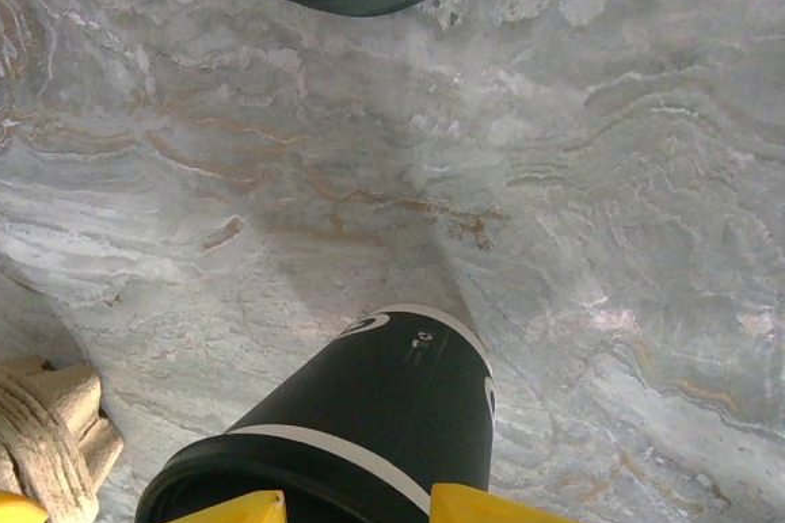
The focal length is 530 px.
> How far would the fingers have to move in a straight line to touch the cup seen at (378, 407), in mm?
42 millimeters.
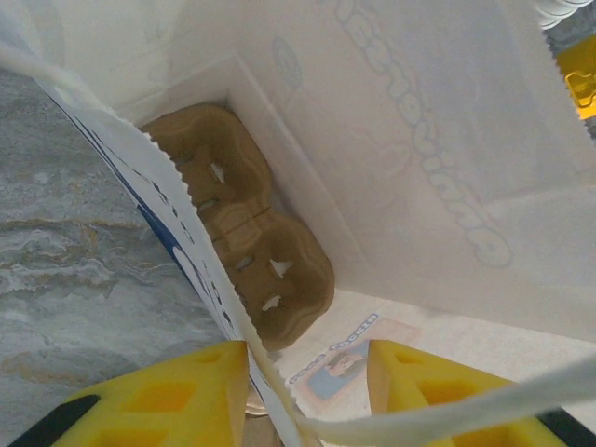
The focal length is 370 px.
> How far would the fingers have to move in a straight line to touch the cardboard carrier seen at (237, 233), in mm?
221 millimeters.
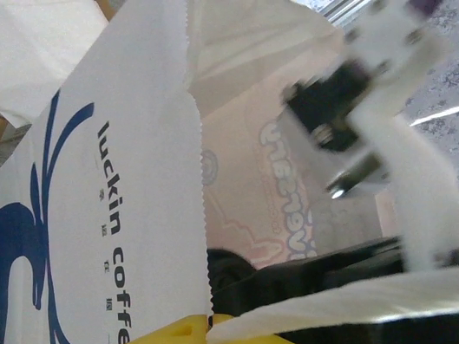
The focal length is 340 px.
> How far would the fingers have to move in a straight line to touch the bag seen at (130, 191), in mm?
64 millimeters.
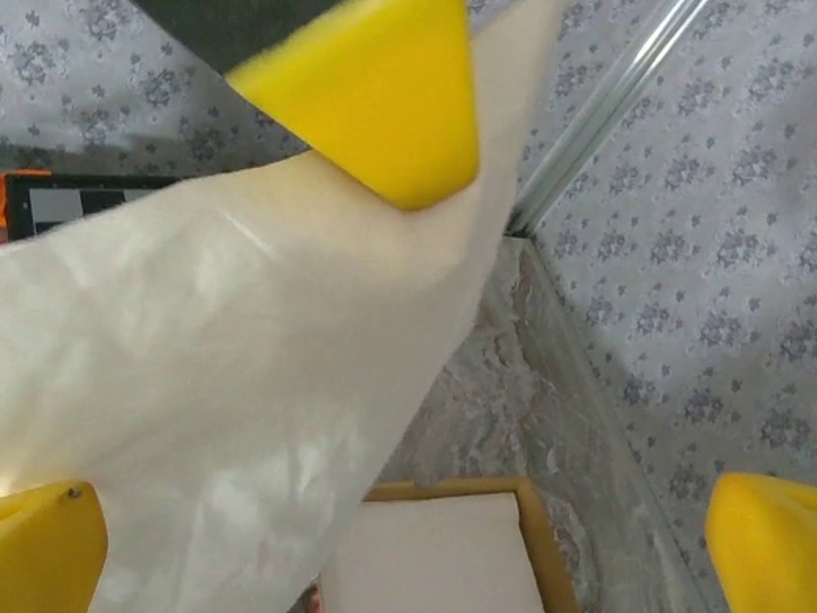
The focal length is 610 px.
> How far would the fingers have to move in a straight line to touch the napkin seen at (195, 372), in mm?
39 millimeters.
